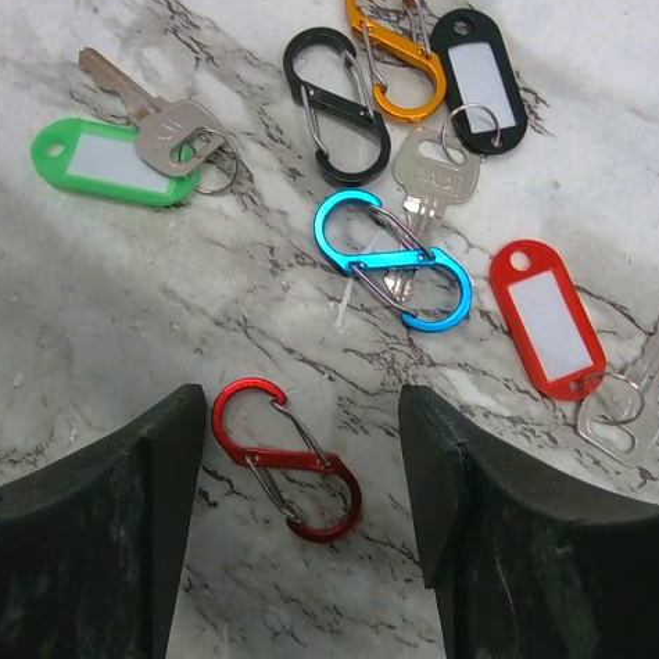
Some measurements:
In the camera image, if the gripper moves a little to the right, is it moving away from or toward the red tag at (538,301)?
(A) away from
(B) toward

B

If a line-scan sensor read this frame column by column starting from the right edge, which would it capture first, the metal key at (644,429) or the green tag at (82,156)?
(A) the green tag
(B) the metal key

B

Which way would a fan aimed from the green tag at (82,156) at the red tag at (538,301) push the air, right or left as seen by the camera?
(A) left
(B) right

B

For a narrow frame that holds only half the photo, right or left, which half should go in so the silver key at (165,124) is included?
(A) left
(B) right

A

If I put my fingers on the right side of the silver key at (165,124), from the camera's view, are they between the silver key at (165,124) and the blue carabiner?
(A) yes
(B) no

A

Which direction, right or left as seen in the image, should the metal key at (644,429) be nudged to get it farther from the blue carabiner?
(A) right
(B) left

A

